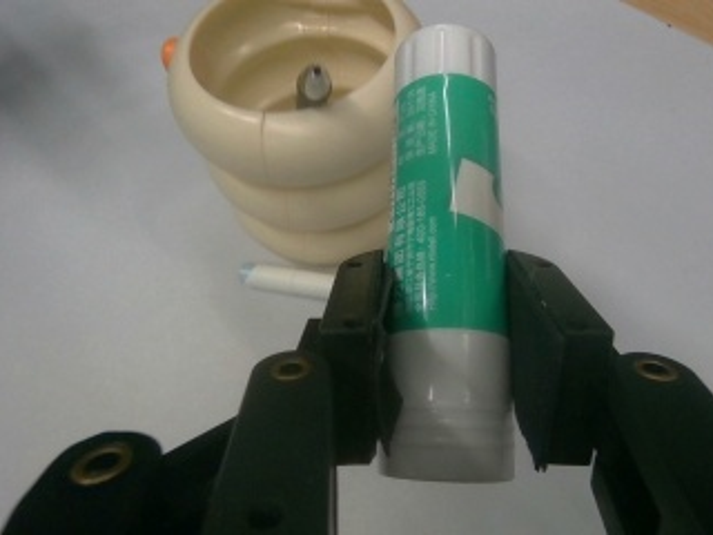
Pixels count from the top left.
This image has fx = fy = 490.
Please report the distance between the lens and the cream ringed pot located at (297, 123). Answer: The camera is 165 millimeters from the cream ringed pot located at (297, 123).
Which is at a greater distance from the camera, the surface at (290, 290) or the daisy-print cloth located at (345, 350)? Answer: I can't spot any daisy-print cloth.
distance from camera to the surface at (315, 154)? Answer: That's 170 millimeters.
How far from the camera would you say the surface at (357, 480) is? Answer: Looks like 201 millimeters.
